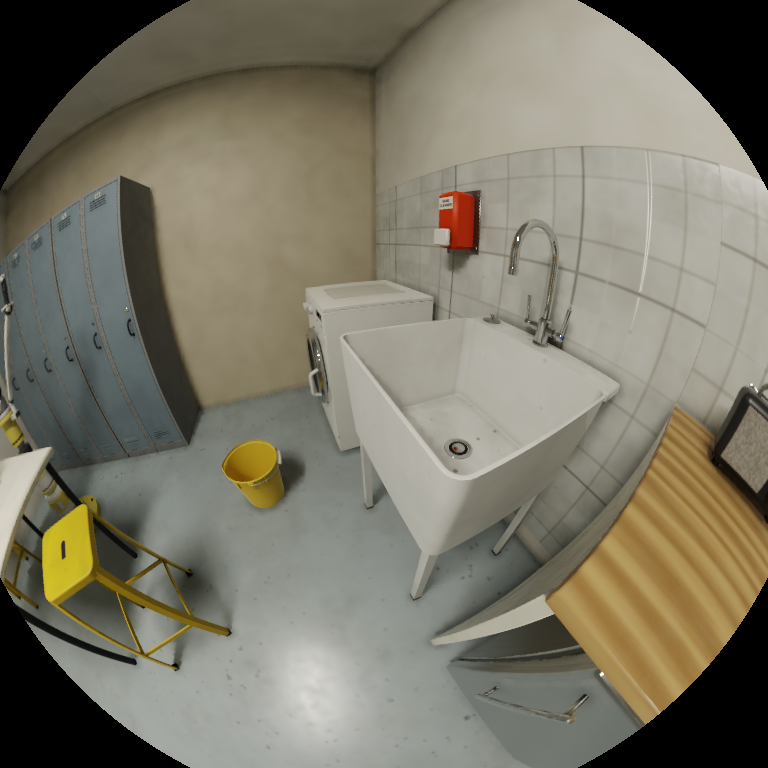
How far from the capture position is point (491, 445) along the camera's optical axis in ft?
2.508

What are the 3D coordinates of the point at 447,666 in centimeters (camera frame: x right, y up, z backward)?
(21.2, -94.5, -47.2)

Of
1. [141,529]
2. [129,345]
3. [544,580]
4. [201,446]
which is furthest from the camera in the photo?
[201,446]

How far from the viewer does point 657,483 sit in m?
0.192

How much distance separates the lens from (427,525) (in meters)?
0.422

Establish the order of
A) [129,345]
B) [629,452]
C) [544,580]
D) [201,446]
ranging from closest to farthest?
1. [544,580]
2. [629,452]
3. [129,345]
4. [201,446]

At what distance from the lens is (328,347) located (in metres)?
1.131

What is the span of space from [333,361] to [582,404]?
99.6cm

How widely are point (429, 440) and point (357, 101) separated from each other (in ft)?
7.530

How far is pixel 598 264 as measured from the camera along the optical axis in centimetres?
47.1

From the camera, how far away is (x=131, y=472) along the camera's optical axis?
1132 mm

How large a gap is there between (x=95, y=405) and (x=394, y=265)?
91.03 inches

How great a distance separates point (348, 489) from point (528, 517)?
883 mm

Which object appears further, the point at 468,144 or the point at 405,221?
the point at 405,221

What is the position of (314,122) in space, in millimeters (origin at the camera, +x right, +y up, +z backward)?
(-482, 1812, -1091)

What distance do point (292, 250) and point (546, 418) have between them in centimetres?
176.0

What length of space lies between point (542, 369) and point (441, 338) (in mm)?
361

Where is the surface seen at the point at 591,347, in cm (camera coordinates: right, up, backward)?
(58.8, 10.3, -56.5)

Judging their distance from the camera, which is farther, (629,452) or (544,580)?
(629,452)

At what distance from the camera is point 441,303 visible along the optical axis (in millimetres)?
1219

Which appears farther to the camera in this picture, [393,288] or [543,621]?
[393,288]

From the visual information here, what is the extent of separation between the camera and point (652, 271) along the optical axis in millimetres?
331

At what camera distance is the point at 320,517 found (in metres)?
1.102
